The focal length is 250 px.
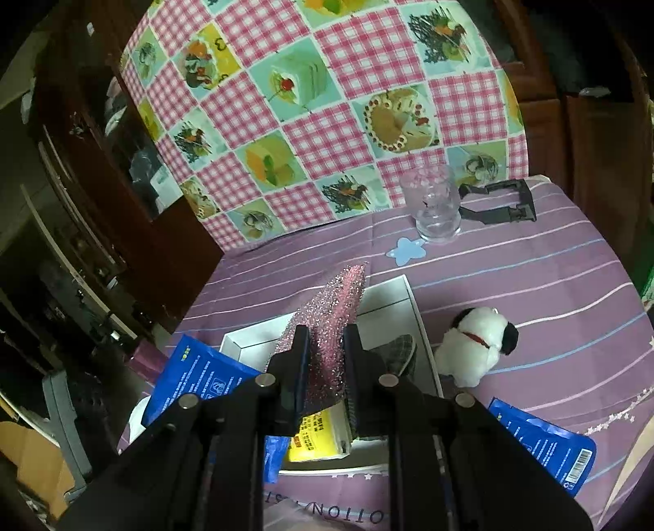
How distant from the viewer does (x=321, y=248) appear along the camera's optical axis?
48.5cm

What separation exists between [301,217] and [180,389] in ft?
1.433

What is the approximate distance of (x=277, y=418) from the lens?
67 mm

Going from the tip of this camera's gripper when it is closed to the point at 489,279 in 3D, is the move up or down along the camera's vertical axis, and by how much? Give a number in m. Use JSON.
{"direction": "up", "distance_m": 0.025}

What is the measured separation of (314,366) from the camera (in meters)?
0.118

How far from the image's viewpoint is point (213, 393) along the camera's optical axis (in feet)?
0.604

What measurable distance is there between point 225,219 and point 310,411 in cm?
55.6

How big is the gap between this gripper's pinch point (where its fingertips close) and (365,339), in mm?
164

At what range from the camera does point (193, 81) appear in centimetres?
31.3

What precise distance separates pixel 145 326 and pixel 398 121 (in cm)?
262.0

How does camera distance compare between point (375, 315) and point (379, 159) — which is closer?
point (375, 315)

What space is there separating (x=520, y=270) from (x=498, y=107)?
0.262m

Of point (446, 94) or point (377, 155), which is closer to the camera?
point (446, 94)

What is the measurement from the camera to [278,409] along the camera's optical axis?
7.0 cm

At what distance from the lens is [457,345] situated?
18.3 centimetres

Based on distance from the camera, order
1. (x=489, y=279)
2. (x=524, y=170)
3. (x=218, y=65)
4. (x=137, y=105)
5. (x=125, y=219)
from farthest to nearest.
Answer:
(x=125, y=219), (x=137, y=105), (x=524, y=170), (x=218, y=65), (x=489, y=279)

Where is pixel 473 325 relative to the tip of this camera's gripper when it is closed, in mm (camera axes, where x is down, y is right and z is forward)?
(13, 130, 60)

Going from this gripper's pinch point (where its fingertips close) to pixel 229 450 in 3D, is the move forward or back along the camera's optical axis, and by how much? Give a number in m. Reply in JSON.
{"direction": "back", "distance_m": 0.082}

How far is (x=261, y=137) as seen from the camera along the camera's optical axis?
0.397m

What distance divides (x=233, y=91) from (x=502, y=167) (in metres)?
0.491

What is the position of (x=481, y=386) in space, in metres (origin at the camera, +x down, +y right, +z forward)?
(0.104, 0.140, 0.173)

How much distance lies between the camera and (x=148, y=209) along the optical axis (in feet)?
2.265

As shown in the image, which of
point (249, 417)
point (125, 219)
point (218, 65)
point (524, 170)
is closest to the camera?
point (249, 417)

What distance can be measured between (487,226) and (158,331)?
257.0 centimetres

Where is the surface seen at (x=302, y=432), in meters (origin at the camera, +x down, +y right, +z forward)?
(0.131, -0.017, 0.171)

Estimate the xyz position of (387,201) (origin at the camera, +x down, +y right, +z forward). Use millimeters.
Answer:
(-133, 126, 473)

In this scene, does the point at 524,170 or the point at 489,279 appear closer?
the point at 489,279
